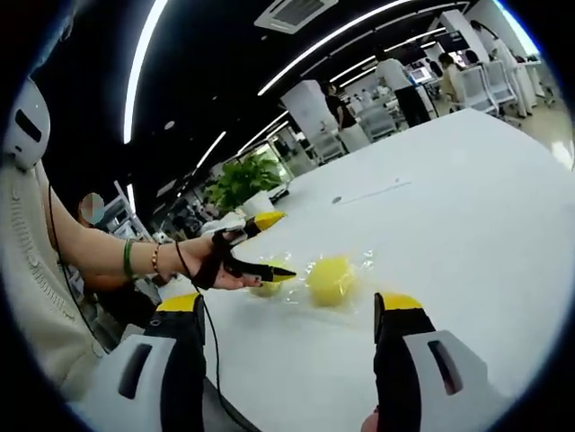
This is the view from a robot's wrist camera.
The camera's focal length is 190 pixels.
Given 0.1 meters, is the spot at pixel <396, 264> nearer the camera than that? Write 1 for yes and 0 for no. Answer: 0
distance from the spot at pixel <188, 182> to the spot at pixel <305, 130>? Report lengths in m. Number only. Answer: 3.96
Compute the norm of the vector from the spot at pixel <402, 309> to the spot at pixel <278, 111>. Report lengths in m. Number only. Answer: 6.00
Find the depth of the spot at pixel <188, 182>. Report lengths in m. Number only. Answer: 5.37
Estimate how far from the lens the spot at pixel <145, 114> is. Report lengths in m. Number only. Answer: 2.13
Depth reading at the spot at pixel <446, 184>? Report lengths in m. Number only. Answer: 0.31
